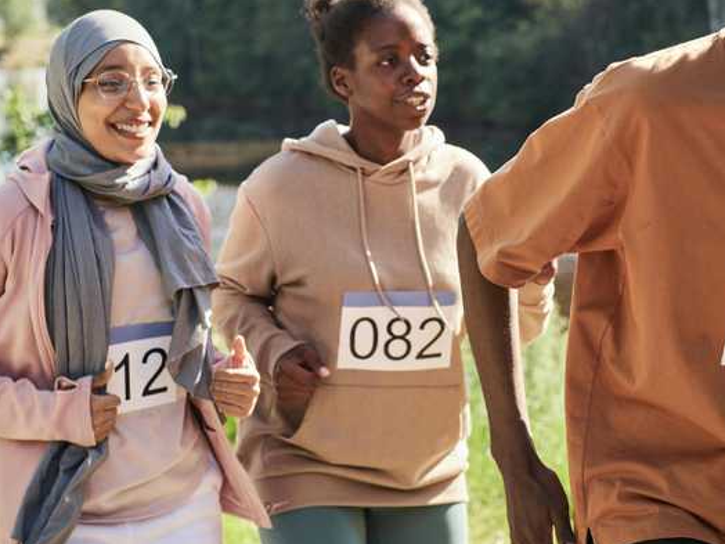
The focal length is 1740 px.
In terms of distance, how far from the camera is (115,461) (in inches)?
129

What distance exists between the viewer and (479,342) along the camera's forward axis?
309 centimetres

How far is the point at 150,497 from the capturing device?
3.30 meters

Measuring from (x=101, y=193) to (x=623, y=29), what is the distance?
4559cm

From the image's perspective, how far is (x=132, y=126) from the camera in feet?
10.9

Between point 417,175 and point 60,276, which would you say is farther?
point 417,175

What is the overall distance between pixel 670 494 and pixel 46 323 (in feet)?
3.97

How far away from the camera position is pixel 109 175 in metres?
3.30

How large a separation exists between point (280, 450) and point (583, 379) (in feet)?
3.46

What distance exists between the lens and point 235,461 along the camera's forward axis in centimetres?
344

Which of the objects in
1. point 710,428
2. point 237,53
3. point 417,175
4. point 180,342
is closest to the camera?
point 710,428

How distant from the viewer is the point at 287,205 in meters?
3.90

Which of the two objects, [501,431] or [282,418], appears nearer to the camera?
[501,431]

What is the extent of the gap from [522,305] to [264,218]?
619mm

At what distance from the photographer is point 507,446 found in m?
3.00

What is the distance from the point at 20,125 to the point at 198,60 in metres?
56.2

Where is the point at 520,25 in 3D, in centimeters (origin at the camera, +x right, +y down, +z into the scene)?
(458, -712, 5013)

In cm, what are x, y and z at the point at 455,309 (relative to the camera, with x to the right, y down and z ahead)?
(21, 8, 386)

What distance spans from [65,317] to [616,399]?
3.40 feet

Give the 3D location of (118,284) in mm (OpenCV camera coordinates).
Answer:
(-463, 24, 3319)

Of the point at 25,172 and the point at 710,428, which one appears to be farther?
the point at 25,172

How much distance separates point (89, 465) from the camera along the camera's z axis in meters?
3.20

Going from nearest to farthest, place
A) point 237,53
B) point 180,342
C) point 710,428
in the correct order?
point 710,428 → point 180,342 → point 237,53
